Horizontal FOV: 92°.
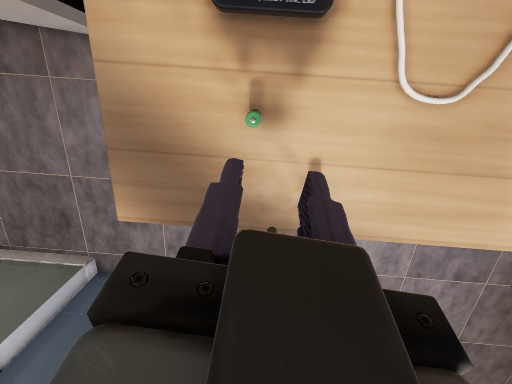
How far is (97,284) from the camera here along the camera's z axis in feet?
4.58

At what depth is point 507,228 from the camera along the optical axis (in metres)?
0.30

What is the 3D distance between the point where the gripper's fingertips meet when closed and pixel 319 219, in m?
0.05

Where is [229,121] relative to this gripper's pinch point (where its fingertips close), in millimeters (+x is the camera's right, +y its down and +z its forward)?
(-39, -72, 112)

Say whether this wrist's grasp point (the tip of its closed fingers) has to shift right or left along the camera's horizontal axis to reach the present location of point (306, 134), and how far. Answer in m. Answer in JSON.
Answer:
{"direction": "right", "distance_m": 0.045}

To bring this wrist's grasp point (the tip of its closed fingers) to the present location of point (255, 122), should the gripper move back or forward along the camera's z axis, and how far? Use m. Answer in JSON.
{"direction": "forward", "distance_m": 0.064}

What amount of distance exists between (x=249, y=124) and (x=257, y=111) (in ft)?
0.06

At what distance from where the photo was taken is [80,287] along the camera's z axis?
1369 millimetres

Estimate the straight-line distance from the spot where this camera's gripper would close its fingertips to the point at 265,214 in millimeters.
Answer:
155

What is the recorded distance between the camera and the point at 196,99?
26.3 centimetres

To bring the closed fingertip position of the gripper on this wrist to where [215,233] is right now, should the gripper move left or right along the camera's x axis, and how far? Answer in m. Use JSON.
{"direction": "left", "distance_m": 0.026}

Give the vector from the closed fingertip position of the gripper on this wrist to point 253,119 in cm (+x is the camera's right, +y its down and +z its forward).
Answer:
(-1.3, -5.9, 6.1)

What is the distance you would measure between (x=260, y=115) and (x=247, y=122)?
0.66 inches

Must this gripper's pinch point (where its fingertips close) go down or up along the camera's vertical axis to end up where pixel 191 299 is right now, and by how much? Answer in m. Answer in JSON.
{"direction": "down", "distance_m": 0.033}

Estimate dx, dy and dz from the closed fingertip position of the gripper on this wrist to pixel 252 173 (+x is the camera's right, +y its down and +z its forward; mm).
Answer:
(-15, -16, 132)

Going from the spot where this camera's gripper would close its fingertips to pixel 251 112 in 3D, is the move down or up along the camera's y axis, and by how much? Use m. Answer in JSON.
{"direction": "up", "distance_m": 0.065}

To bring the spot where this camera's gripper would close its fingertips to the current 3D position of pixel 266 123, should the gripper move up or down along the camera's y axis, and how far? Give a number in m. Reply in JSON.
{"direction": "up", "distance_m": 0.069}

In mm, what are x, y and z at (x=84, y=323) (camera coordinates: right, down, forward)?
(-811, 622, 1165)

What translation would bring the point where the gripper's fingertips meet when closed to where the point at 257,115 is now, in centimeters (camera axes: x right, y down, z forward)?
(-0.9, -6.3, 6.1)

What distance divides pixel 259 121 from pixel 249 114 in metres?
0.01
